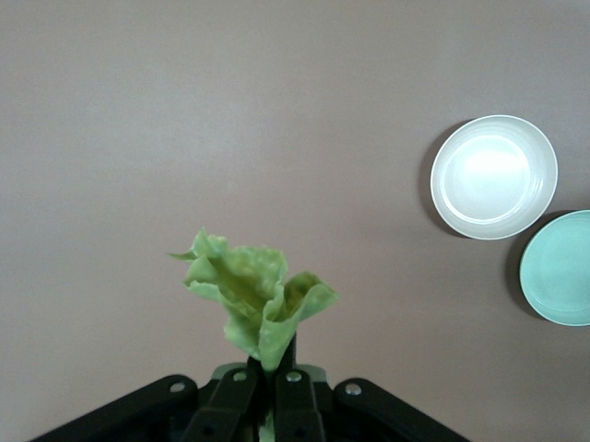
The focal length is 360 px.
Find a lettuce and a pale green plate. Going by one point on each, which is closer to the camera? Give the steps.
Lettuce: at (253, 299), depth ≈ 14.1 cm
Pale green plate: at (560, 268), depth ≈ 59.7 cm
Depths: 14.1 < 59.7
Answer: lettuce
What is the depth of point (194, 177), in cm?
61.0
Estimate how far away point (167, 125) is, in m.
0.596
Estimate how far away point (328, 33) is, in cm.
56.1
